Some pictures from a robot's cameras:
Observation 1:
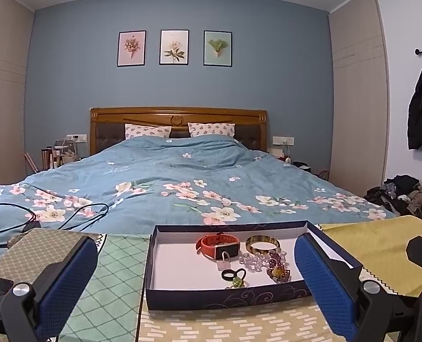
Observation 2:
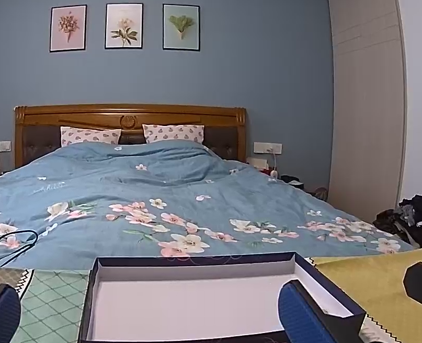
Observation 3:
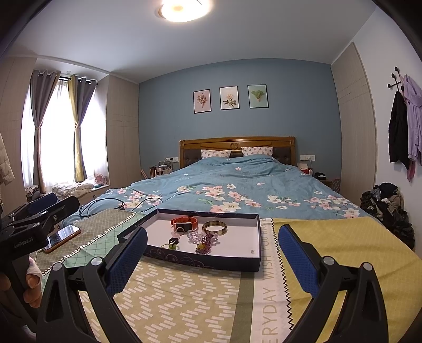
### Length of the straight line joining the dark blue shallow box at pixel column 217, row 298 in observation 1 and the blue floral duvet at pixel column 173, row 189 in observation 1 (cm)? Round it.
64 cm

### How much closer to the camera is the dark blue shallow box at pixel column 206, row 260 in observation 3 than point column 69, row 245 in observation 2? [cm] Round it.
37 cm

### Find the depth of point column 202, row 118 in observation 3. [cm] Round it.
248 cm

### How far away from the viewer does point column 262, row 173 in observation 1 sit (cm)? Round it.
150 cm

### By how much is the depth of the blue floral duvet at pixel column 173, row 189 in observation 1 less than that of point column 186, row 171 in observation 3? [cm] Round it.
99 cm

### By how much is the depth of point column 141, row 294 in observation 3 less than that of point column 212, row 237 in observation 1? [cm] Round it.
23 cm

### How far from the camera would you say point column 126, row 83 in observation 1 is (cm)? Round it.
233 cm

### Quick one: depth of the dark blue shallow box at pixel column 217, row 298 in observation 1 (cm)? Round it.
26 cm

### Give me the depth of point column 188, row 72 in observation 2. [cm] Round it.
247 cm

